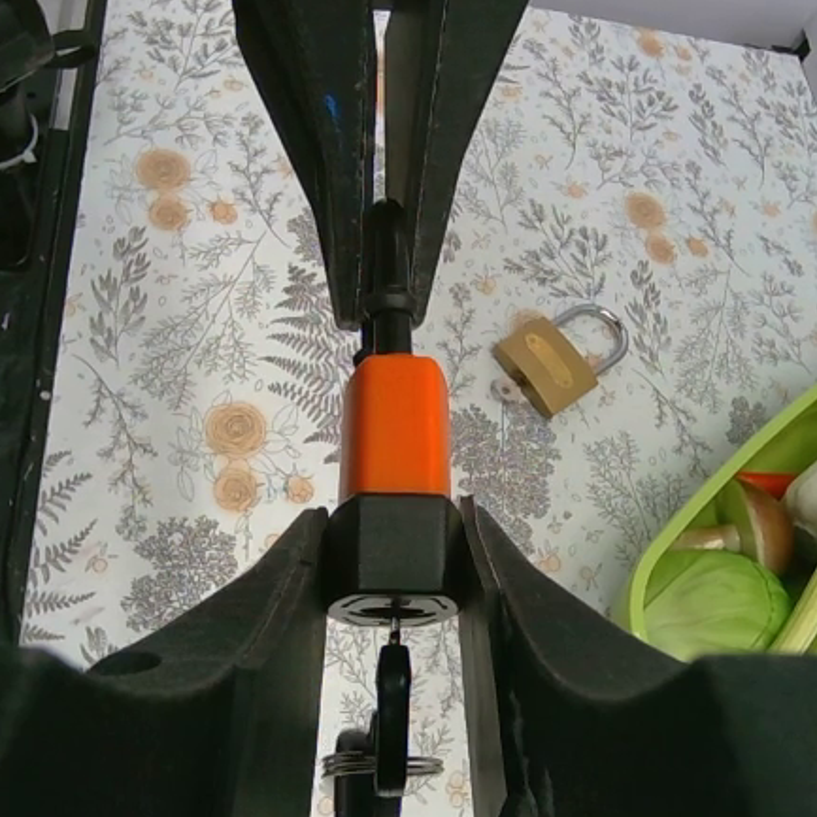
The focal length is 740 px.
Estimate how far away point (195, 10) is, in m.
0.62
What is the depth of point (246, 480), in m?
0.47
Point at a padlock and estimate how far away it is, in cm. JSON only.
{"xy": [538, 357], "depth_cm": 53.9}
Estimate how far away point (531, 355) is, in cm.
53.8
